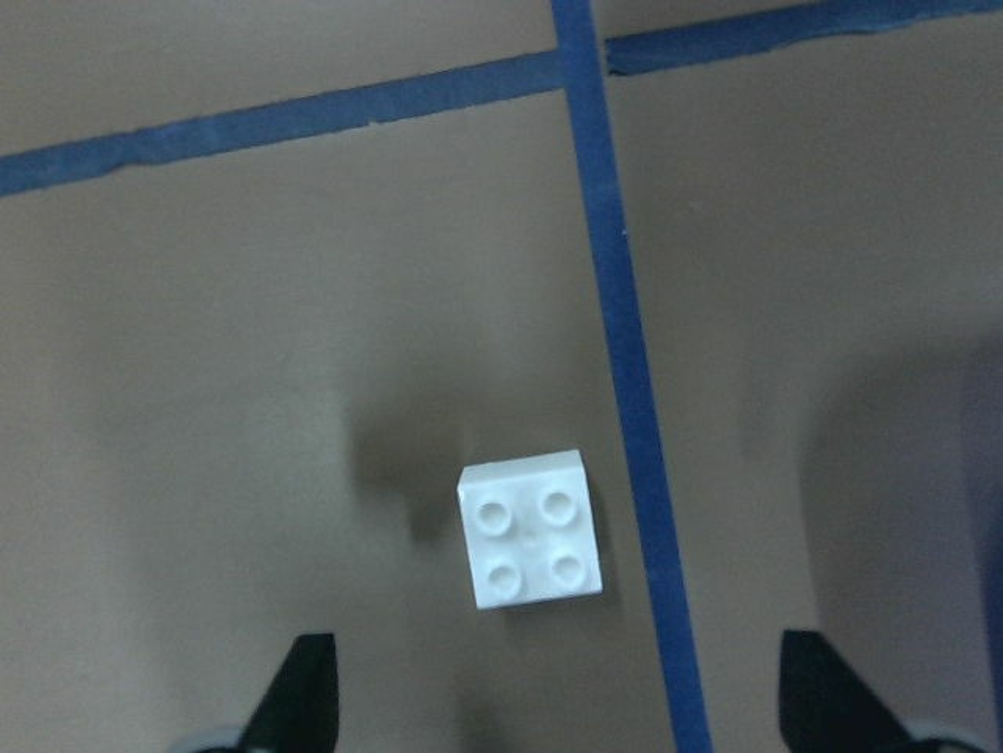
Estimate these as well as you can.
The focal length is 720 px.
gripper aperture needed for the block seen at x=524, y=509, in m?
It's about 0.032 m across.
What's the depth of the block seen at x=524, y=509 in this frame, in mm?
Somewhere near 180 mm.
